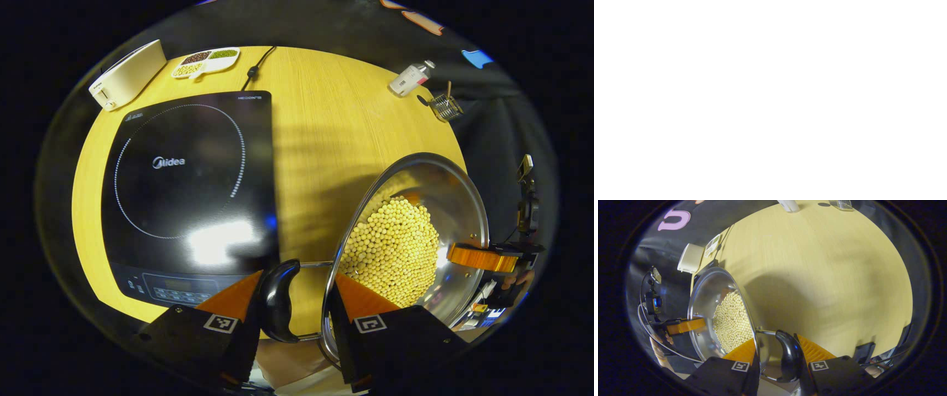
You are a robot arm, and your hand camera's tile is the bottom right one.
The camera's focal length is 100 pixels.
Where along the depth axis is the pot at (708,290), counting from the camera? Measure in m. 0.238 metres
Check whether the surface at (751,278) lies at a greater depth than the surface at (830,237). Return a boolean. true
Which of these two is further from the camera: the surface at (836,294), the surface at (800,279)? the surface at (800,279)
